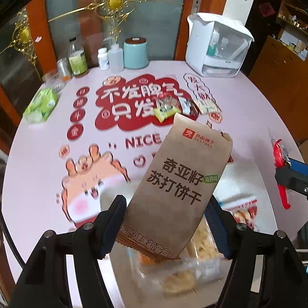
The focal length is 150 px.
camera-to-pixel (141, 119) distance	41 cm
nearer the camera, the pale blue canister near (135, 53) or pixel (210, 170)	Pixel (210, 170)
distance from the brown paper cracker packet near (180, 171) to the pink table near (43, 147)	43 cm
